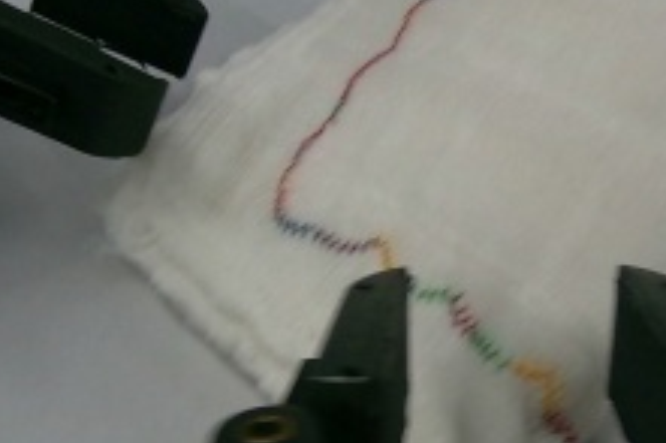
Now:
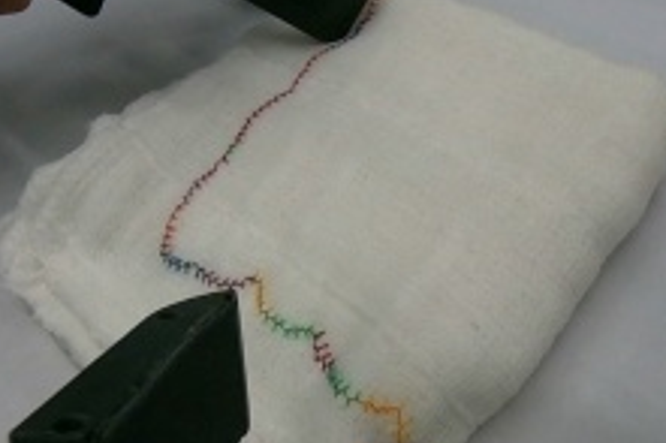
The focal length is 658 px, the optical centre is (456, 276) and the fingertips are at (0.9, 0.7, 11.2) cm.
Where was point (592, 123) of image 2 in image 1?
out of view
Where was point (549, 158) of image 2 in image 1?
out of view
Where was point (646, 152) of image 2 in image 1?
out of view
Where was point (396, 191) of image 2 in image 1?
[522, 151]
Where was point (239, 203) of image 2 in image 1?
[354, 164]
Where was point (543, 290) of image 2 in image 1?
out of view
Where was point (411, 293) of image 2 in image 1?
[551, 256]
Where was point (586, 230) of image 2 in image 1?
out of view
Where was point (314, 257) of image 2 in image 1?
[442, 220]
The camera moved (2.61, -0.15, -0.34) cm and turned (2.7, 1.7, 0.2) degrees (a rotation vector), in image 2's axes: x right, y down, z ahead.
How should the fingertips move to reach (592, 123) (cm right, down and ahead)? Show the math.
Same point in image 1: out of view, so can't triangulate
Depth by eye ≈ 16.2 cm
Right of the camera = (x - centre x) * depth / focal length = (592 - 456) * 16.2 / 658 = 3.3 cm
Down from the camera = (y - centre y) * depth / focal length = (123 - 276) * 16.2 / 658 = -3.8 cm
From the fingertips = (right, down, depth) - fingertips = (3.3, -3.8, 16.2) - (0.9, 0.7, 11.2) = (2.4, -4.5, 5.0) cm
Between the fingers? no
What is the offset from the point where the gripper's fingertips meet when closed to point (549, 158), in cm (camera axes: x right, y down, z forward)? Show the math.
Same point in image 1: out of view, so can't triangulate
Depth by eye ≈ 15.9 cm
Right of the camera = (x - centre x) * depth / focal length = (549 - 456) * 15.9 / 658 = 2.2 cm
Down from the camera = (y - centre y) * depth / focal length = (158 - 276) * 15.9 / 658 = -2.9 cm
From the fingertips = (right, down, depth) - fingertips = (2.2, -2.9, 15.9) - (0.9, 0.7, 11.2) = (1.3, -3.6, 4.7) cm
Between the fingers? no
